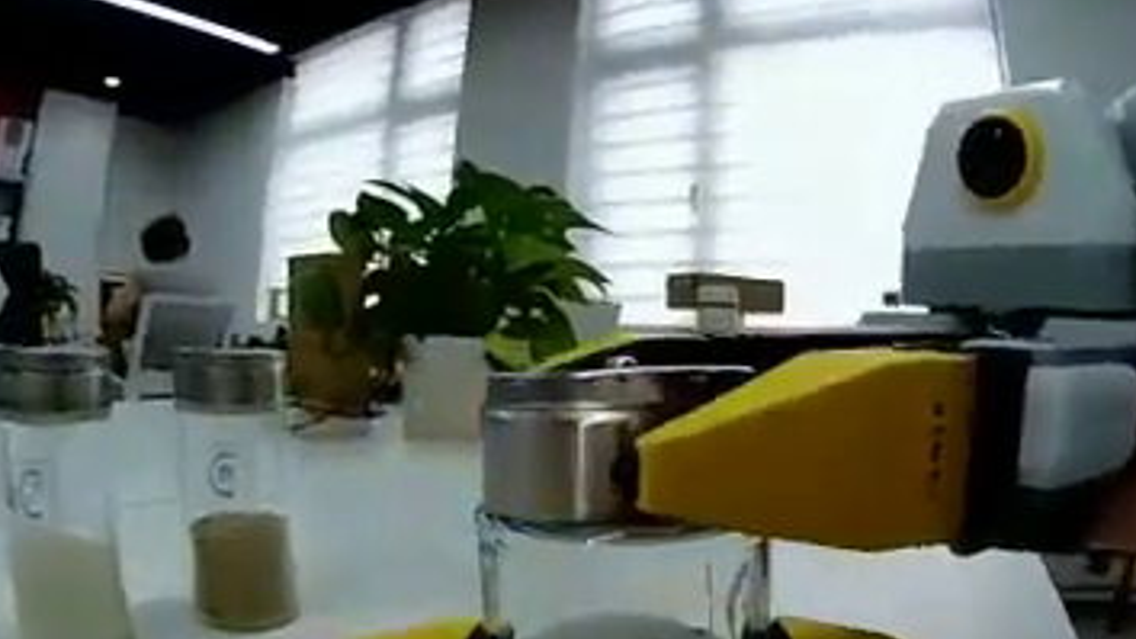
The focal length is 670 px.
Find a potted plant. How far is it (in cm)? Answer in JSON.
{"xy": [473, 268], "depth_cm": 82.6}
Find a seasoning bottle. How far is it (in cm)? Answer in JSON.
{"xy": [232, 486], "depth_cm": 24.1}
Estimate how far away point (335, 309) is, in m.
0.768
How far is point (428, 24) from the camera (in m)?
3.203
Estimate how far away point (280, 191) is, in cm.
374.8
